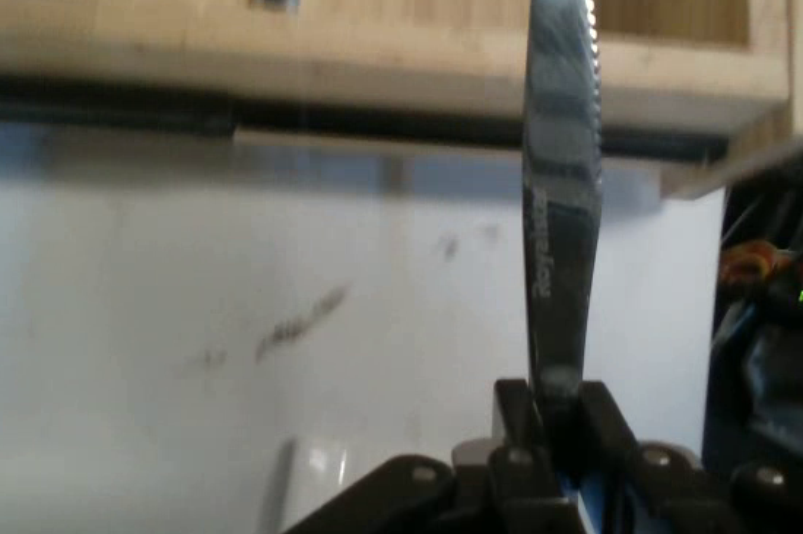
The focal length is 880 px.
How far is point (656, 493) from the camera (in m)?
0.128
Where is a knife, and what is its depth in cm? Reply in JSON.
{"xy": [561, 183], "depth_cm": 16.3}
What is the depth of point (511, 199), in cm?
40.1
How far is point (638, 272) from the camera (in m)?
0.406
